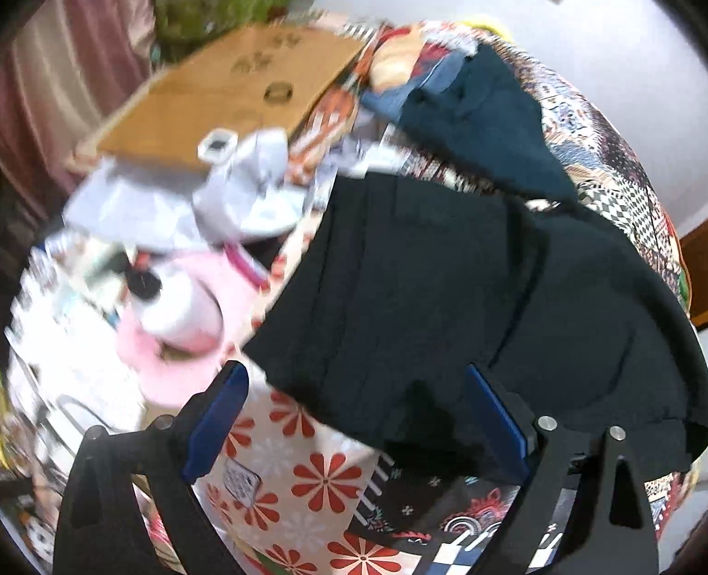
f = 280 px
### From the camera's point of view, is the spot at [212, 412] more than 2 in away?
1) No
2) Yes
2

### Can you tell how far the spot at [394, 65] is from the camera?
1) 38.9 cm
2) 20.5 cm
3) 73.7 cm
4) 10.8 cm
1

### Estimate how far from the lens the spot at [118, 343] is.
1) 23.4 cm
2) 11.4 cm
1

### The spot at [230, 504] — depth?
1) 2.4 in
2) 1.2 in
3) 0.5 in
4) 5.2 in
4

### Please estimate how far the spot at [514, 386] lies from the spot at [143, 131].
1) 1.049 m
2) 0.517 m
2

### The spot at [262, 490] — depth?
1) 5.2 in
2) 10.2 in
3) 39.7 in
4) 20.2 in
1

